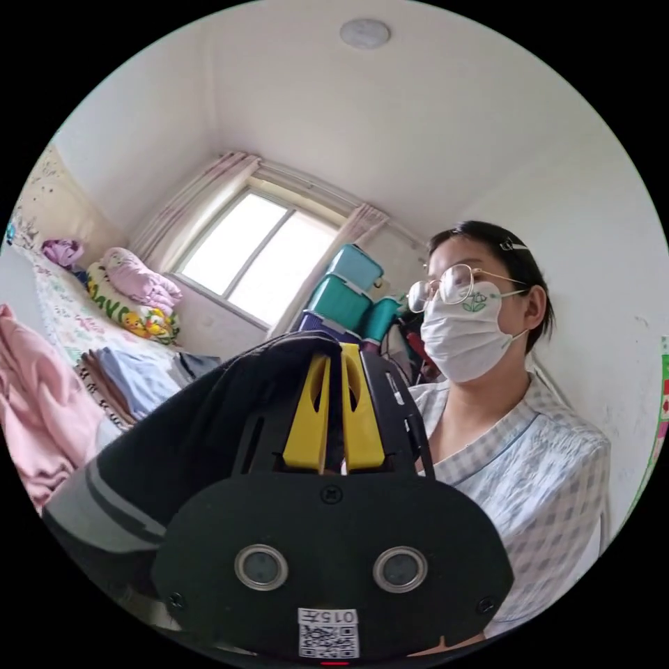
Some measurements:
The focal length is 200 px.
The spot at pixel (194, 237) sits 1.61 meters from the camera.
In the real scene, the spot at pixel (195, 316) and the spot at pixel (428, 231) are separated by 2.73 meters, point to point.
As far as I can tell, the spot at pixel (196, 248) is 1.68 meters from the camera.
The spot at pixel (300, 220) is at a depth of 2.05 meters.
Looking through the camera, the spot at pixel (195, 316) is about 1.46 meters away.
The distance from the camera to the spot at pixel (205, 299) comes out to 1.51 meters.
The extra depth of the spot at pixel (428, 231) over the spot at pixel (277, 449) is 2.00 meters.
